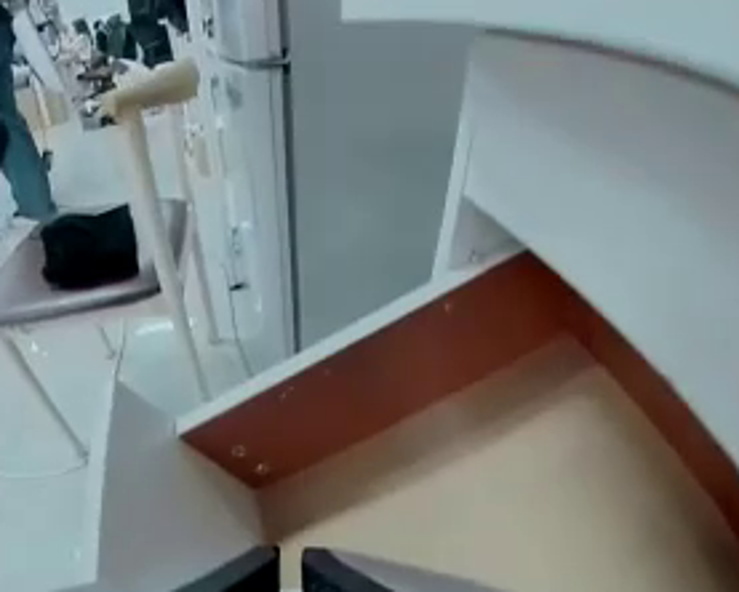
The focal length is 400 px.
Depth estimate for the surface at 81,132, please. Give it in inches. Around 134.4 in
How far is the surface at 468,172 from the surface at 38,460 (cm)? Around 116.7 cm
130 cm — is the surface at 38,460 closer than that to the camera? Yes
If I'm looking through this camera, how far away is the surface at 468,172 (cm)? Around 21.4 cm
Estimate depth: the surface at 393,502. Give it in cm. Around 26.0 cm
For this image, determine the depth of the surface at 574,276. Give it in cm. Around 15.0 cm
